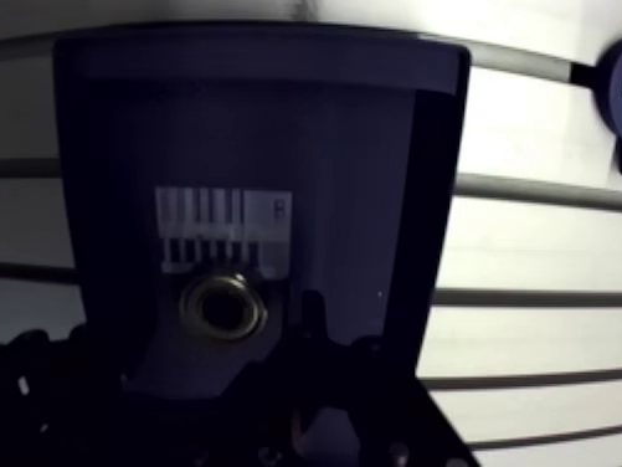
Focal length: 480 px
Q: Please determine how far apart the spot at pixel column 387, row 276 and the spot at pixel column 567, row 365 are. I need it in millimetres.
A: 120
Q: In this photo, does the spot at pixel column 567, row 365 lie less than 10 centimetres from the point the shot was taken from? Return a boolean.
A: false
